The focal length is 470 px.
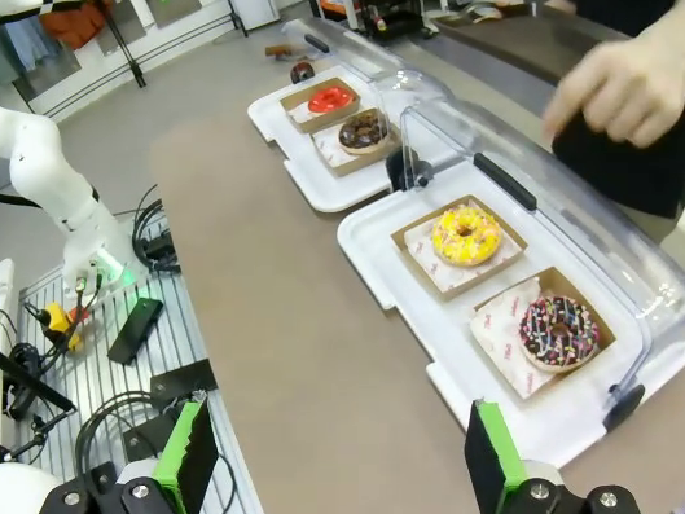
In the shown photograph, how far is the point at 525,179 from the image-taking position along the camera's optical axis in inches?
18.31

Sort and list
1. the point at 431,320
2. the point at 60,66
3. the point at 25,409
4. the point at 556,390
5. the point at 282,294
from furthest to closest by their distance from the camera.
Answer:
the point at 60,66
the point at 25,409
the point at 282,294
the point at 431,320
the point at 556,390

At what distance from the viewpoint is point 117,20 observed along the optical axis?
351.9 cm

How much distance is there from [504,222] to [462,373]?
22.8 cm

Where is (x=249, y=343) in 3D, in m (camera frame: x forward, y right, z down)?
(0.628, -0.128, 0.119)

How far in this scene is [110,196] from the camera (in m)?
2.608

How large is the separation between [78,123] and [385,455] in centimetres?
419.5

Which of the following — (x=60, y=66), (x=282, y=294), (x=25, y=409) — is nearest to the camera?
(x=282, y=294)

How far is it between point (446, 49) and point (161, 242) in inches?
100.95

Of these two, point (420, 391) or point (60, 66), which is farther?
point (60, 66)

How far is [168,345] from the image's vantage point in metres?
0.847

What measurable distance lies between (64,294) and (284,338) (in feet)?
2.271

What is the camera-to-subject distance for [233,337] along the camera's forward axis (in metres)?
0.641

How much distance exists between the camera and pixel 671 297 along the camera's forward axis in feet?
1.161

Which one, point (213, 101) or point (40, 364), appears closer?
point (40, 364)

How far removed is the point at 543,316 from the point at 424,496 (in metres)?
0.242

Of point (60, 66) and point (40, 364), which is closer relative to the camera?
point (40, 364)

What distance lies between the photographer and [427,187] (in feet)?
2.354

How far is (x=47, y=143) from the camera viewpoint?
0.753 meters

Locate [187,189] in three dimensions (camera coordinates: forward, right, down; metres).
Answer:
(0.907, -0.312, -0.139)

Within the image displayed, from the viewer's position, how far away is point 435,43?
2.976 metres

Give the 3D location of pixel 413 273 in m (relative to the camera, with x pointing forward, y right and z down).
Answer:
(0.634, 0.097, 0.022)

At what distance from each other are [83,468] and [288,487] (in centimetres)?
45.3
